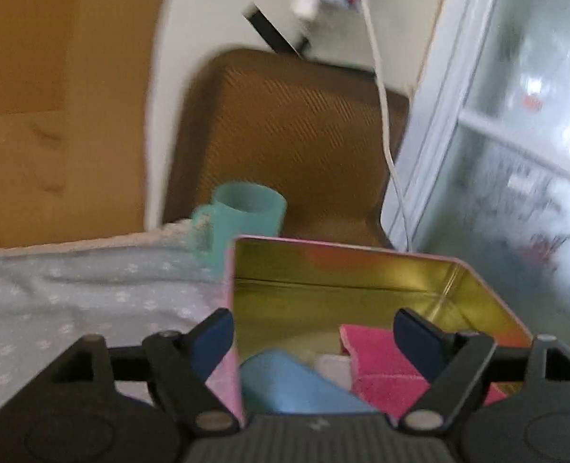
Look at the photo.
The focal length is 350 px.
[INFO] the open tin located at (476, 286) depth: 0.390 metres
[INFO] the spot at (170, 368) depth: 0.078 metres
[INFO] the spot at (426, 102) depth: 0.493 metres
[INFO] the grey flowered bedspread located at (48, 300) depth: 0.300 metres
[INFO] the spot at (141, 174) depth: 0.343 metres
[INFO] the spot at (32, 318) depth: 0.272 metres
